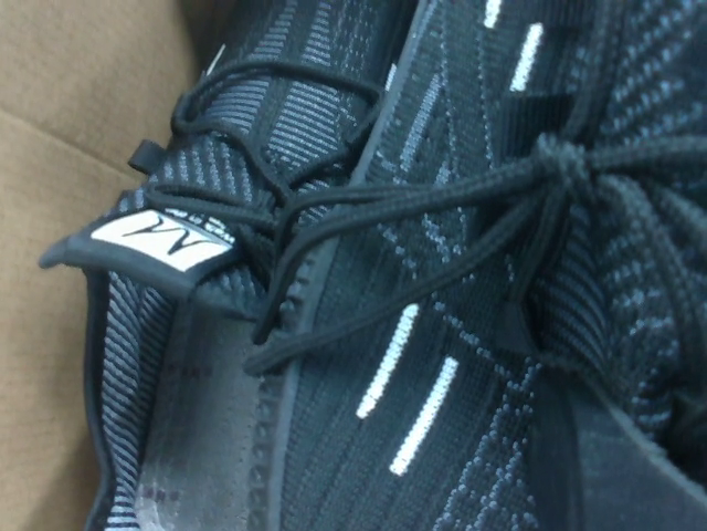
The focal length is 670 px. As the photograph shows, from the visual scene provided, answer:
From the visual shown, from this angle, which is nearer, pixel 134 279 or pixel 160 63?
pixel 134 279

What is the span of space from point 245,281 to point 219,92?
82mm

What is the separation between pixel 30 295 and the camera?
20.5 cm

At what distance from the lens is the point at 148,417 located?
249 mm

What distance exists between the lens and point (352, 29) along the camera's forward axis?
0.239 m

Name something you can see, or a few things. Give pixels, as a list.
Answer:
- shoe [442,333]

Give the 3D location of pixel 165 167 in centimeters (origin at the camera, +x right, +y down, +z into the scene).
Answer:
(-5.9, -3.6, 21.6)

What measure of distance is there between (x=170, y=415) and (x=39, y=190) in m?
0.096

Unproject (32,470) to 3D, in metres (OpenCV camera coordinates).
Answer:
(-0.101, 0.061, 0.216)

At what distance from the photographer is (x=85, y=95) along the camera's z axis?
21.8cm

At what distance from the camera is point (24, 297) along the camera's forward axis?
0.203 m

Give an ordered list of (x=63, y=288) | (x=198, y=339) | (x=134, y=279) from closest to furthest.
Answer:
(x=134, y=279), (x=63, y=288), (x=198, y=339)

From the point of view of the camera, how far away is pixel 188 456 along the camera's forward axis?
24.9 centimetres

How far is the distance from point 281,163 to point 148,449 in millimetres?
119

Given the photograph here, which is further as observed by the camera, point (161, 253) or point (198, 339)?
point (198, 339)

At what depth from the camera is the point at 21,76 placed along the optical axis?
0.619 feet

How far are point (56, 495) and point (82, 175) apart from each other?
10.8 cm

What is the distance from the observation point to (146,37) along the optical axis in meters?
0.248
